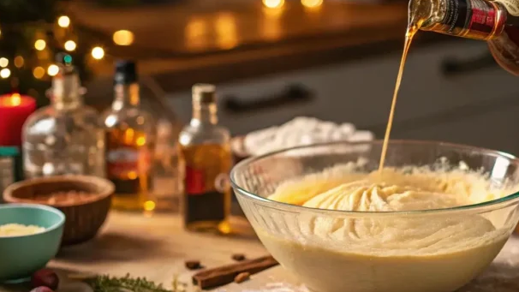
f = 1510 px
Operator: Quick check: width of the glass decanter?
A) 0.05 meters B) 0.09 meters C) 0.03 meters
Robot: B
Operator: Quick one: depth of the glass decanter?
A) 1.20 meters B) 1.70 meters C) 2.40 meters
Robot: B
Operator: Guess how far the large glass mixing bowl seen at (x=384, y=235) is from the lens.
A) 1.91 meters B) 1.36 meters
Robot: B
